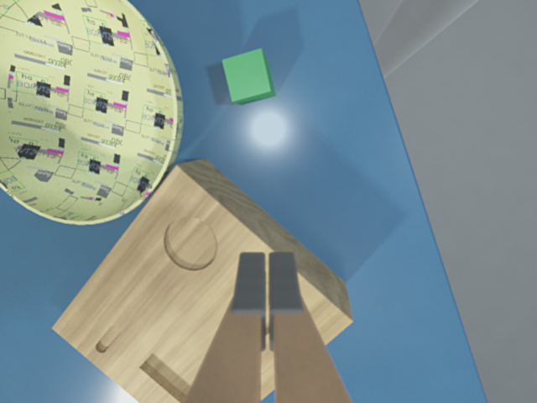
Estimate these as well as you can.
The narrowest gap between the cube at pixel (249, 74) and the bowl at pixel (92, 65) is 0.032m.
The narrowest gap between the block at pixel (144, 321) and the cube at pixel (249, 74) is 0.052m.
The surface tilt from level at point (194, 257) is 0°.
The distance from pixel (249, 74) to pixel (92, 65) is 0.133m.
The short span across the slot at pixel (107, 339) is 0.009m.
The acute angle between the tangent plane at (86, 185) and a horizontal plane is 34°.
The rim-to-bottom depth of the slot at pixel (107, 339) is 0.003m.
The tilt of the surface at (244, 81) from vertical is 90°.
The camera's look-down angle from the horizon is 75°.
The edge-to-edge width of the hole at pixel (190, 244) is 0.039m.
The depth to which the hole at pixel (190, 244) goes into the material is 0.003m.
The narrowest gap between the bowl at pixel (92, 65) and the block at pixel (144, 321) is 0.004m.
